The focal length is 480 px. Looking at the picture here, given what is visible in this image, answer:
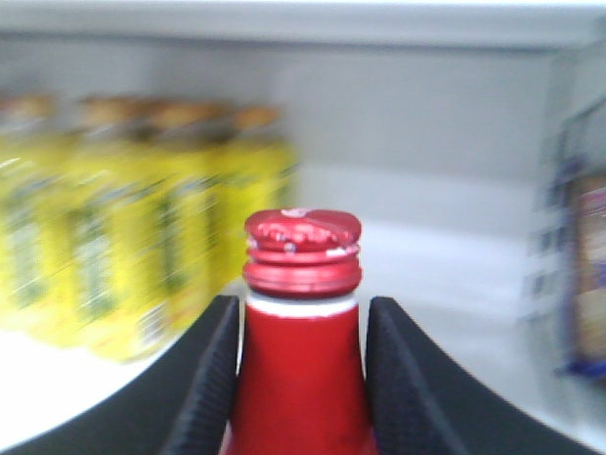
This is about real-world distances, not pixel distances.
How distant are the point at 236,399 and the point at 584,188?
432mm

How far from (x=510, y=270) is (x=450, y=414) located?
1.634 ft

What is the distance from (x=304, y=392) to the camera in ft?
0.269

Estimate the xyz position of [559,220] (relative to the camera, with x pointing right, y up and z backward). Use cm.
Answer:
(25.9, 0.7, -48.9)

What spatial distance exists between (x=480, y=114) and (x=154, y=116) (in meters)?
0.320

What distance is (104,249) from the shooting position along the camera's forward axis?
37.0cm

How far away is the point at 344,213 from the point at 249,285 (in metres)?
0.028

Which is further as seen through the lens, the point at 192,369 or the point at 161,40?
the point at 161,40

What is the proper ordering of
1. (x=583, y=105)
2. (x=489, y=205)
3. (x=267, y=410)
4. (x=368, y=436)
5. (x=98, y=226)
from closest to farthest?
1. (x=267, y=410)
2. (x=368, y=436)
3. (x=98, y=226)
4. (x=583, y=105)
5. (x=489, y=205)

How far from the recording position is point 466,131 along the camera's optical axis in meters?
0.492

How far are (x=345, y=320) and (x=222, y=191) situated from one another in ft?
1.250

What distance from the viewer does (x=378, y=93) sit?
0.510 meters

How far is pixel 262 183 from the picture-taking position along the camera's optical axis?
1.496ft

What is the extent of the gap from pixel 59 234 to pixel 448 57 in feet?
1.278

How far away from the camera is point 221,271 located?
475mm

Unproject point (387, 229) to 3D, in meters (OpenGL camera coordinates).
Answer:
(0.097, -0.002, -0.552)

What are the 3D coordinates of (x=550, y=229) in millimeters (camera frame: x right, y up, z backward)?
(253, -2, -494)

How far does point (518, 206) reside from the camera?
49.7cm

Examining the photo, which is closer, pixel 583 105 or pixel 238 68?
pixel 583 105

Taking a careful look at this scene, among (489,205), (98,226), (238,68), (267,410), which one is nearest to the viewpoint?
(267,410)

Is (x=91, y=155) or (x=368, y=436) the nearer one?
(x=368, y=436)

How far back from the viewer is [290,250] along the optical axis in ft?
0.310

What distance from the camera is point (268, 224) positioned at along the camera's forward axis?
100mm
